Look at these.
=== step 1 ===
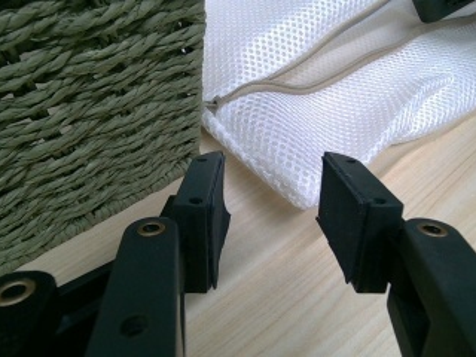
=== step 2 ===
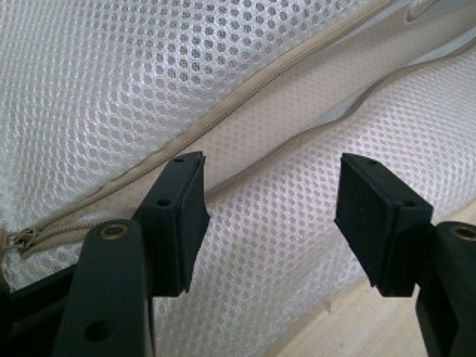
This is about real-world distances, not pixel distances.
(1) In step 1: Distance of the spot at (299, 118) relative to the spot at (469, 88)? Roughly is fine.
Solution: My estimate is 5 inches.
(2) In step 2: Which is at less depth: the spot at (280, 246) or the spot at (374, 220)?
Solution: Closer: the spot at (374, 220)
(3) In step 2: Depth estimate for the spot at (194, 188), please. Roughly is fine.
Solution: About 3 inches.
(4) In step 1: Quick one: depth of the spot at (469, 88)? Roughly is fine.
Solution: It's about 9 inches away.
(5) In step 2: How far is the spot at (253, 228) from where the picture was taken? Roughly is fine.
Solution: Estimated at 6 inches.
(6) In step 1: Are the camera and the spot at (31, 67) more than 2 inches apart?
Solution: yes
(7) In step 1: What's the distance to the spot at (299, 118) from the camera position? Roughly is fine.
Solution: The camera is 7 inches from the spot at (299, 118).
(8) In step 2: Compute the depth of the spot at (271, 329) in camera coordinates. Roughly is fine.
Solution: 5 inches.
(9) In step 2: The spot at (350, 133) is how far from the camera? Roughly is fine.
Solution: I'd say 6 inches.
